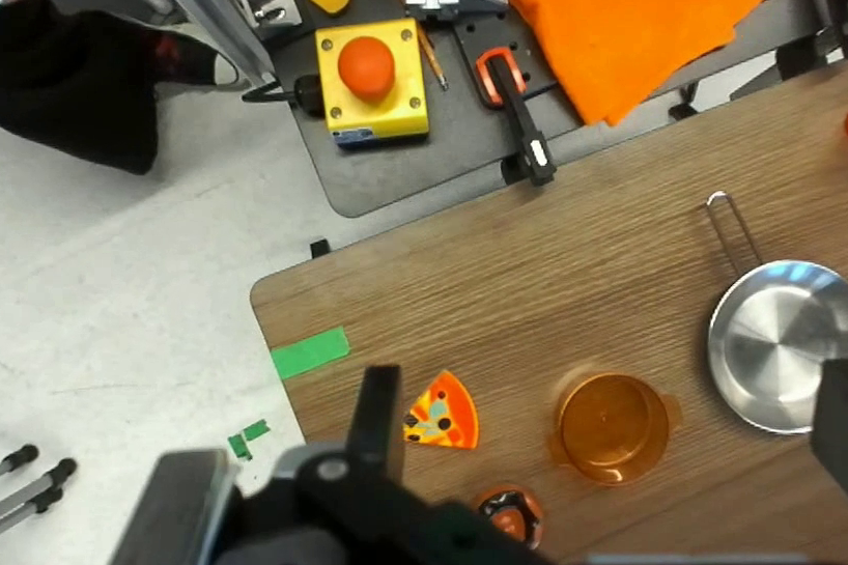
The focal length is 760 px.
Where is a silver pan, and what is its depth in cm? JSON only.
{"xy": [791, 317], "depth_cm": 61.3}
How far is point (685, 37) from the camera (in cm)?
58.3
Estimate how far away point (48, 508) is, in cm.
128.5
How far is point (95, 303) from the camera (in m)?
1.27
